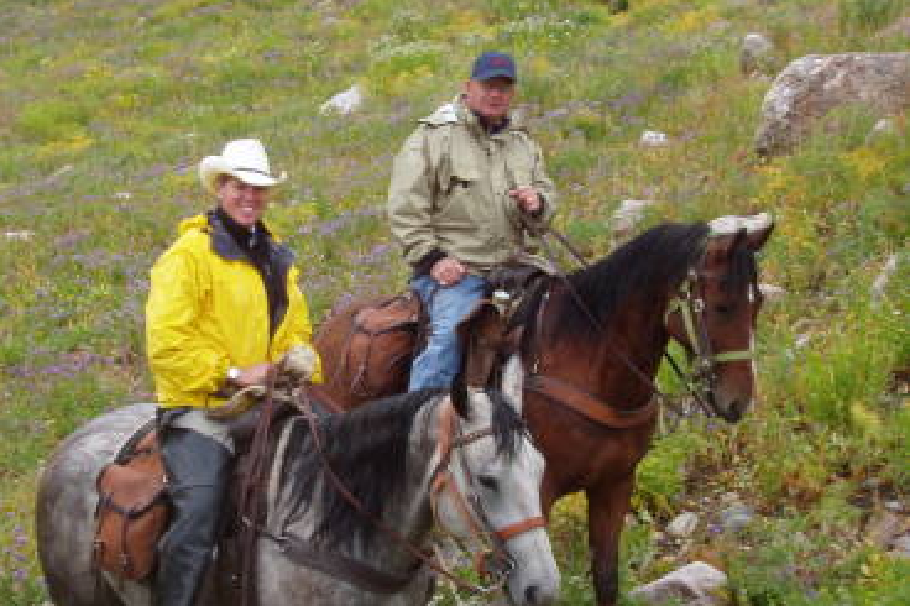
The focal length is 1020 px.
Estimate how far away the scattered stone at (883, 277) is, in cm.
799.6
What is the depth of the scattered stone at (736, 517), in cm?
679.7
